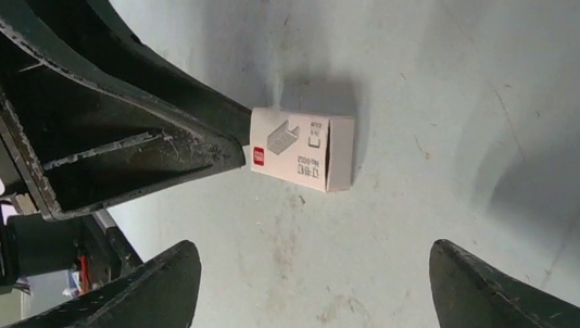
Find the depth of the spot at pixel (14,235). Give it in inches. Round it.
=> roughly 17 inches
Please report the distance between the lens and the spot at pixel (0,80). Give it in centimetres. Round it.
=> roughly 18 centimetres
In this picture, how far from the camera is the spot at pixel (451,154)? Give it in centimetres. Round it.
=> roughly 16 centimetres
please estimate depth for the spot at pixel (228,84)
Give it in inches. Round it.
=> roughly 11 inches
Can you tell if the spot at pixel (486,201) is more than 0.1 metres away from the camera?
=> yes
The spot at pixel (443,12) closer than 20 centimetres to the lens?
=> yes
